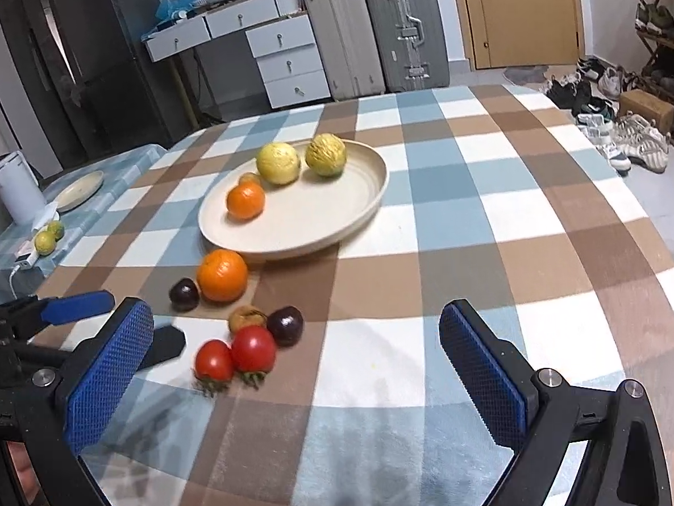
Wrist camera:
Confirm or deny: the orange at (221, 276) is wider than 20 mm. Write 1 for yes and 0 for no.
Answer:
1
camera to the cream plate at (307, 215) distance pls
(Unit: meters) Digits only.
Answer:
0.34
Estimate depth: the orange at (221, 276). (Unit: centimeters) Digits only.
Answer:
26
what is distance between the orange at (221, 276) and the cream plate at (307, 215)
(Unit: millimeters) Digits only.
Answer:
117
